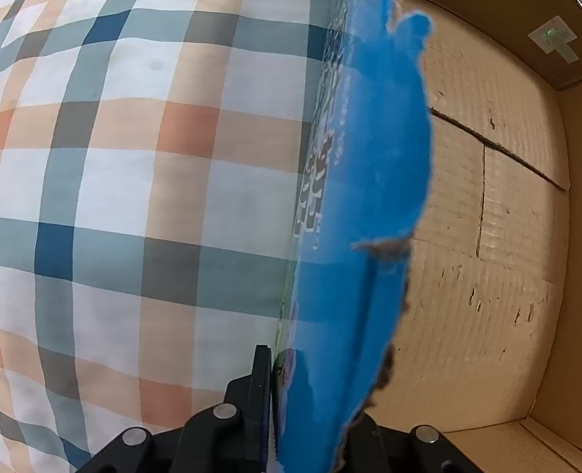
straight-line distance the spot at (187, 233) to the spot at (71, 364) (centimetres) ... 16
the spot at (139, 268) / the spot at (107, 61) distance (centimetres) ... 19
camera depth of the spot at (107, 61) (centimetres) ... 18
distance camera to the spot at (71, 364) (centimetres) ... 18
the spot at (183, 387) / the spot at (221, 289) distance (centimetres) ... 8
